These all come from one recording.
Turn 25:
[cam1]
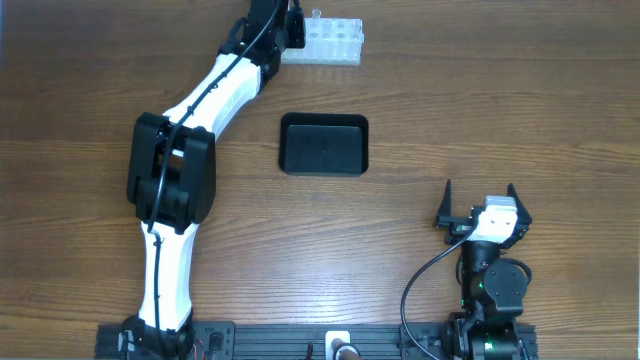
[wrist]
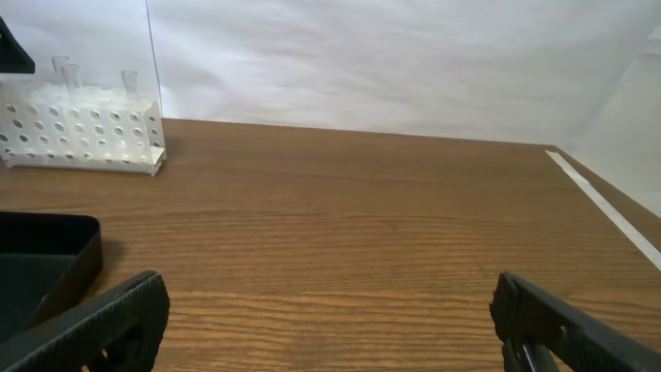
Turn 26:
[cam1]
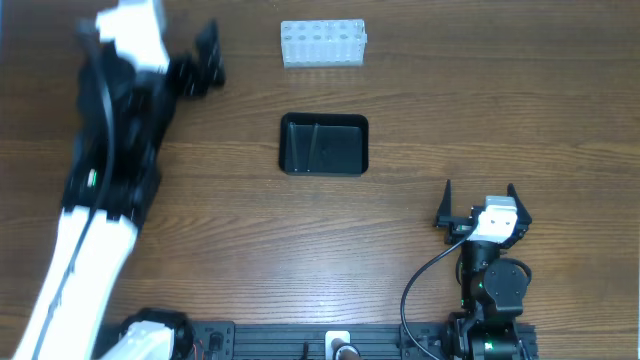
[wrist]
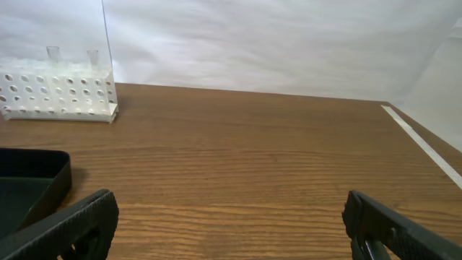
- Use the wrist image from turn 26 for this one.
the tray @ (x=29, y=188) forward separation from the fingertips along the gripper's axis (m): 0.148
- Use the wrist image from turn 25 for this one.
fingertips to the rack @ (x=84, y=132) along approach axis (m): 0.309
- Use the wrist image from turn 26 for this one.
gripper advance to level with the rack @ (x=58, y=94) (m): 0.309
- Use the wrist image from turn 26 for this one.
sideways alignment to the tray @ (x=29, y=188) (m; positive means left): 0.256
